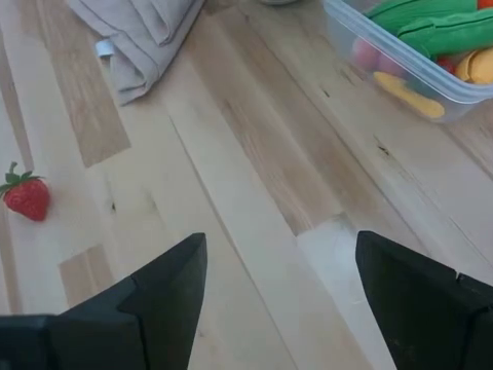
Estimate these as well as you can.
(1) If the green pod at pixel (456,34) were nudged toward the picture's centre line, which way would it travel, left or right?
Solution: left
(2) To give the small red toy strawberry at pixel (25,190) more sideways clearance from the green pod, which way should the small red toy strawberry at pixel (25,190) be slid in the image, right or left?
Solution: left
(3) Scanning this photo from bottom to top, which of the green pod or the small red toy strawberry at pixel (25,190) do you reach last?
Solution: the green pod
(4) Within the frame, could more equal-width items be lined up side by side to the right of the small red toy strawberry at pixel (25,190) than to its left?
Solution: yes
